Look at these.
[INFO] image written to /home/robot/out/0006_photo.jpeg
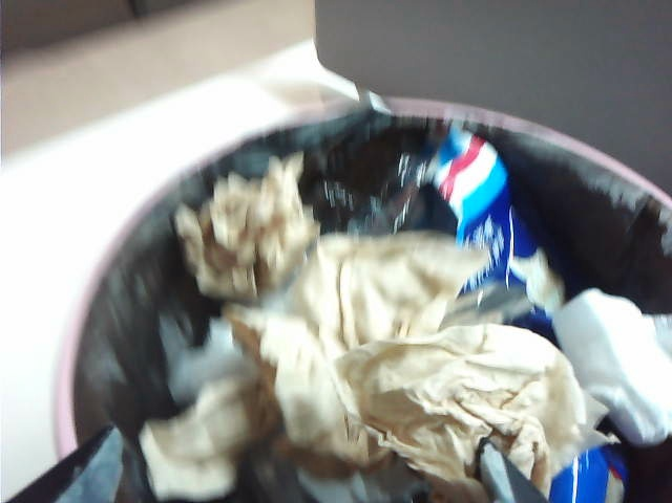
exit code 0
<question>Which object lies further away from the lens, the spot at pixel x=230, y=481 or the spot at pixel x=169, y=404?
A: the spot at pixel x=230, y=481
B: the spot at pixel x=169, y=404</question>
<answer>B</answer>
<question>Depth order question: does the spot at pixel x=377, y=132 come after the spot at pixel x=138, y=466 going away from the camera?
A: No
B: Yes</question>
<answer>B</answer>
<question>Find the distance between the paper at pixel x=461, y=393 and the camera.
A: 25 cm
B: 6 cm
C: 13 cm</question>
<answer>C</answer>
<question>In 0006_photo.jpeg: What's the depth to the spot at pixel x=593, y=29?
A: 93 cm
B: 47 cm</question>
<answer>B</answer>
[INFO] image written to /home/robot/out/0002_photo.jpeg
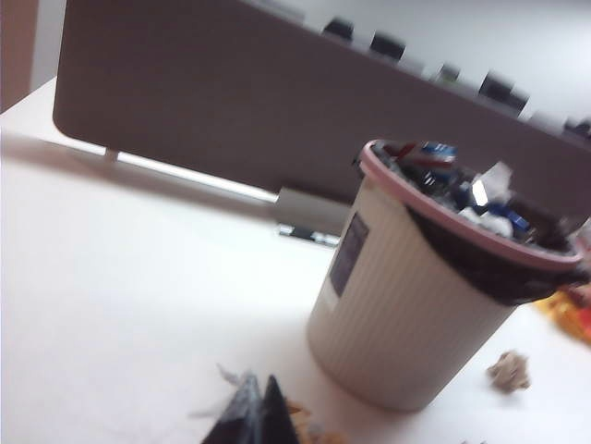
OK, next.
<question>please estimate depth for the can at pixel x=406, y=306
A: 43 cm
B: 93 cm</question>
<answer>A</answer>
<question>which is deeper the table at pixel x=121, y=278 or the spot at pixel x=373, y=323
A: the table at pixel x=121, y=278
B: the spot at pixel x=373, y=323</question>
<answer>A</answer>
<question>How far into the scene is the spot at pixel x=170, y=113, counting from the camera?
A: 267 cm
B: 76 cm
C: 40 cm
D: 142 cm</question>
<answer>B</answer>
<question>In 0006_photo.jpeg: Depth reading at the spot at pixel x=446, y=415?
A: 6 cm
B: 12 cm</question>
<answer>B</answer>
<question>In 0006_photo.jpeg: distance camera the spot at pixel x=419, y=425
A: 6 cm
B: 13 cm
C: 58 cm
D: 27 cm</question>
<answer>B</answer>
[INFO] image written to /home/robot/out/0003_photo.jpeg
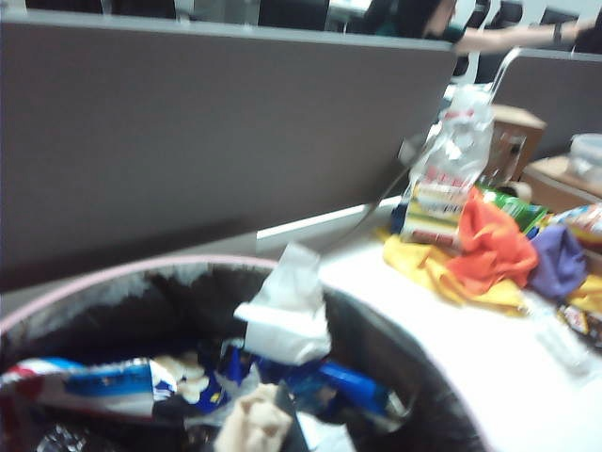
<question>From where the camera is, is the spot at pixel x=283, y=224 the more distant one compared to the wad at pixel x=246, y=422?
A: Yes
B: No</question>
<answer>A</answer>
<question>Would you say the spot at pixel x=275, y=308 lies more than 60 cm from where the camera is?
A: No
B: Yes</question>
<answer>A</answer>
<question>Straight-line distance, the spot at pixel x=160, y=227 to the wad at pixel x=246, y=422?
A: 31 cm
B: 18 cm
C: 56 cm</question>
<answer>C</answer>
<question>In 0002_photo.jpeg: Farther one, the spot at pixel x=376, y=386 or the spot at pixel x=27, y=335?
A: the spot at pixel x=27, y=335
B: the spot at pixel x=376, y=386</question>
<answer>B</answer>
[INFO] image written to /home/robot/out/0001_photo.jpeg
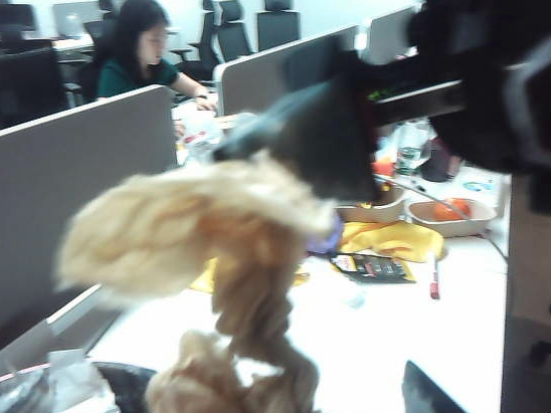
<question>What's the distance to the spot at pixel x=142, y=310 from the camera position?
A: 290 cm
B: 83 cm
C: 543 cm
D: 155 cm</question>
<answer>B</answer>
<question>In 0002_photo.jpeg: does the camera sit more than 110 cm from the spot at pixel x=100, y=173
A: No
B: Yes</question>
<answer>A</answer>
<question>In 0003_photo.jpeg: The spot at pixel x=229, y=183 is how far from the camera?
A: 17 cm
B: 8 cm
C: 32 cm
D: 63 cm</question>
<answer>D</answer>
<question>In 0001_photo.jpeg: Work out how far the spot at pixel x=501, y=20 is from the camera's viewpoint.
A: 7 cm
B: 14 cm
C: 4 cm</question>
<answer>B</answer>
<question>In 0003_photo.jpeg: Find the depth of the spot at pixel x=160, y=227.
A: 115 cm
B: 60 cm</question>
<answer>B</answer>
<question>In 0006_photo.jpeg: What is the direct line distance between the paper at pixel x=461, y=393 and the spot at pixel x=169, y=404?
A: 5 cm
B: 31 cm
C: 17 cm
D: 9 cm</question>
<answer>D</answer>
